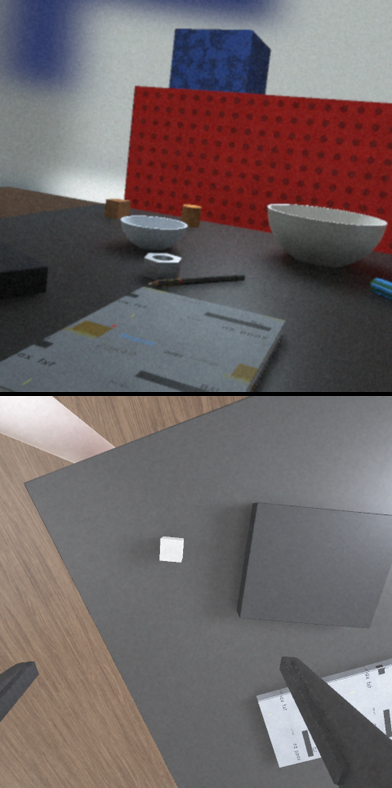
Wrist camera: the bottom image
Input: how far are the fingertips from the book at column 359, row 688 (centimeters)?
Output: Estimated at 36 cm.
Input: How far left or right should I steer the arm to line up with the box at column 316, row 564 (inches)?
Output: About 6 in to the right.
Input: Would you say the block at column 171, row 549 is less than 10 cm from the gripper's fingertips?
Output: Nope.
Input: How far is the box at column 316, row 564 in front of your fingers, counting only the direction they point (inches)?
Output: 7 in from the fingertips.
